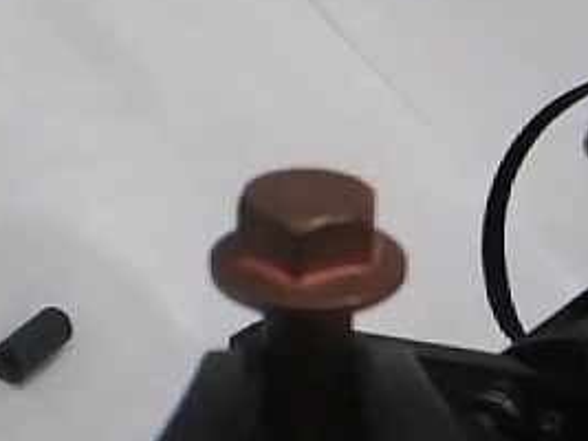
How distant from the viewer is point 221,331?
0.544 m

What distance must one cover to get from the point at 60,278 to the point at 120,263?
3.9 centimetres

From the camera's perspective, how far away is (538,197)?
811mm

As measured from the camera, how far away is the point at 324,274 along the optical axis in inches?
4.15

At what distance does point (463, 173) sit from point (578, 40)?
5.29 inches

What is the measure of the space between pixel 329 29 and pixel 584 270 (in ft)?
0.879

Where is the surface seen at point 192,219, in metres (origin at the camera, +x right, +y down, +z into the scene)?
(-0.055, -0.001, 0.589)

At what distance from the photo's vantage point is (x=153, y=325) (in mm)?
518

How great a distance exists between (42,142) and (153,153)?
7.2 centimetres

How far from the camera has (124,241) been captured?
0.542m

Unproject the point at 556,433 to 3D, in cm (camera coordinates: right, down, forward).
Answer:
(4.6, 3.7, 19.4)

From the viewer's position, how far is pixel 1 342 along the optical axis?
0.440 metres

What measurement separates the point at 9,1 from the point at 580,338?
19.17 inches

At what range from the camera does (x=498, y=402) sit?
7.83 inches

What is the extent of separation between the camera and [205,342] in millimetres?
533

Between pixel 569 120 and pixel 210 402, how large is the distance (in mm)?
712

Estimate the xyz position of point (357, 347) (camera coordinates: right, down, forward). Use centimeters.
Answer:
(0.7, 1.3, 11.5)

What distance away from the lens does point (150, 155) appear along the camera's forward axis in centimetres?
60.3
